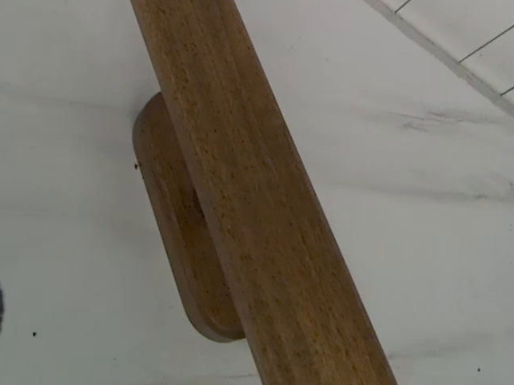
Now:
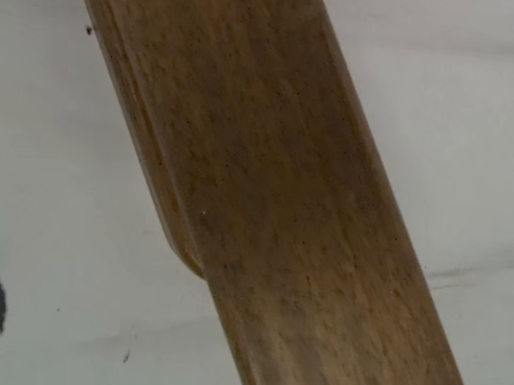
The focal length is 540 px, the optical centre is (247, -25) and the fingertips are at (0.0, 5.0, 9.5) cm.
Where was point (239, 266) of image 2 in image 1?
[260, 288]
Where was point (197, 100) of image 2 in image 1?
[224, 166]
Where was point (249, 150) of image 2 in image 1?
[251, 192]
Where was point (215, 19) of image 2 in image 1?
[231, 125]
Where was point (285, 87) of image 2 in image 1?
[268, 160]
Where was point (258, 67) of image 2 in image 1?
[253, 149]
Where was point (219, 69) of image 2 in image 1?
[234, 150]
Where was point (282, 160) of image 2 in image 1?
[268, 196]
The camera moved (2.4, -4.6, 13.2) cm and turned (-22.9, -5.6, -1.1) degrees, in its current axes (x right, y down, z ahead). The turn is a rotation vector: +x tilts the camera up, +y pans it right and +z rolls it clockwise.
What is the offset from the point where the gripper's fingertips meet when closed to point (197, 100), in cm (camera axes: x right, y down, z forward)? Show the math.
Match in image 1: (224, 166)
Lens distortion: small, but non-square pixels can throw off triangulation
Depth ≈ 12.5 cm
Right of the camera ≈ -1.2 cm
Down from the camera ≈ 2.7 cm
Offset = (right, down, depth) − fingertips = (-1.2, 2.7, 12.5) − (0.0, 5.0, 9.5) = (-1.2, -2.3, 3.0) cm
Is that point where the fingertips would close? no
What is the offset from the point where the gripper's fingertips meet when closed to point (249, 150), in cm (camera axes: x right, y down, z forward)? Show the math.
Match in image 1: (251, 192)
Lens distortion: small
With the camera's turn undone = (251, 192) rotated by (22.9, 5.6, 1.1) degrees = (301, -34)
Shift in y = -34 − 150 = -184 px
Pixels from centre = -34 − (-25) = -9 px
Depth = (focal length × move down − pixels from centre × move ahead) ÷ shift = (540 × (-4.6) − (-9) × 13.2) ÷ (-184) = (-2484 − (-118.8)) ÷ (-184) = -2365.2 ÷ (-184) = 12.9 cm
Right of the camera ≈ 0.0 cm
Down from the camera ≈ 3.9 cm
Offset = (right, down, depth) − fingertips = (0.0, 3.9, 12.9) − (0.0, 5.0, 9.5) = (0.0, -1.1, 3.4) cm
Is that point where the fingertips would close? no
